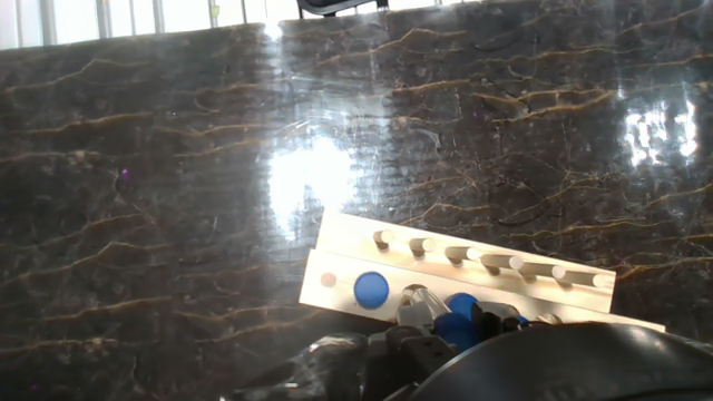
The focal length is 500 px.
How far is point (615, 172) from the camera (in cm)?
42.1
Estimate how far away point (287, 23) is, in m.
0.415
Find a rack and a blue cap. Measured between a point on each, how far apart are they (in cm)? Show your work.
Rack: pixel (446, 265), depth ≈ 39.7 cm
Blue cap: pixel (370, 290), depth ≈ 29.4 cm
Gap across the image ≈ 6.1 cm
Depth gap = 39.7 − 29.4 = 10.3 cm
Total distance = √(gap across the image² + depth gap²) = √(6.1² + 10.3²) = 12.0 cm
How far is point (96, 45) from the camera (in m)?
0.406
